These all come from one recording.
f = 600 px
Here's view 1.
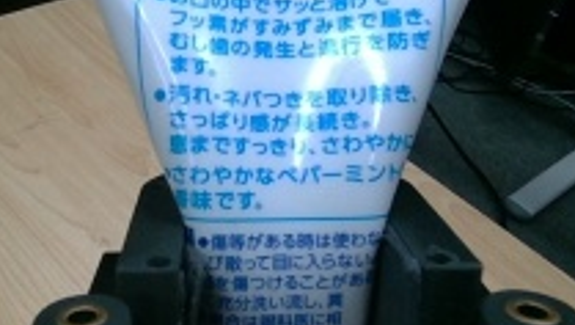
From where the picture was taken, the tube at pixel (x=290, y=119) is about 8 centimeters away.
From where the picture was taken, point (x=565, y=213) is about 156 centimeters away.
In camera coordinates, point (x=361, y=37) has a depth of 8 centimeters.
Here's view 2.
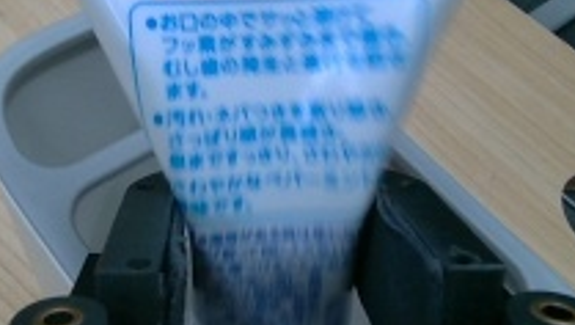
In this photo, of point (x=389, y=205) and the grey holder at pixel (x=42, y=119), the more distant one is the grey holder at pixel (x=42, y=119).
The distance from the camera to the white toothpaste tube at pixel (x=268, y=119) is 8 centimeters.
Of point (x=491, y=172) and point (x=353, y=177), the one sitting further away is point (x=491, y=172).
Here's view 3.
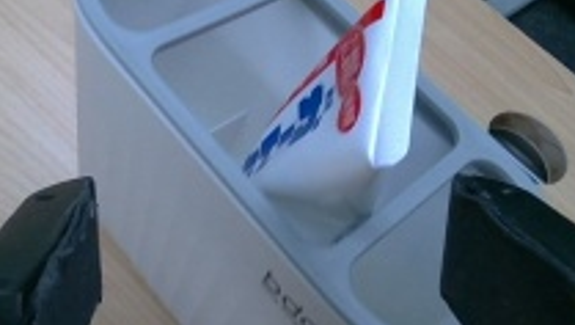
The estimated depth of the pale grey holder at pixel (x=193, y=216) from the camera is 17 centimeters.
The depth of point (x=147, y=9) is 20 centimeters.
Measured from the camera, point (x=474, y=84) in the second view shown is 32 centimeters away.
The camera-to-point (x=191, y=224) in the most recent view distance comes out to 18 centimeters.
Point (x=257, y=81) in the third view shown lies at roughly 24 centimeters from the camera.
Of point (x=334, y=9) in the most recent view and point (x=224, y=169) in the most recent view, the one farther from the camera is point (x=334, y=9) in the most recent view.
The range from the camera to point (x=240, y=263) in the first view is 8 centimeters.
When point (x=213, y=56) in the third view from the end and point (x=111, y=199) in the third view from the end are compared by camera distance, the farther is point (x=111, y=199) in the third view from the end.
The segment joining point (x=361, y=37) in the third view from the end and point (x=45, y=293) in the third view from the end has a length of 32 centimeters.
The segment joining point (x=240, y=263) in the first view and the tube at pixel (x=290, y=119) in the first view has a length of 2 centimeters.
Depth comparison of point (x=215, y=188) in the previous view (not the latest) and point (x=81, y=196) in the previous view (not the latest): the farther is point (x=81, y=196) in the previous view (not the latest).
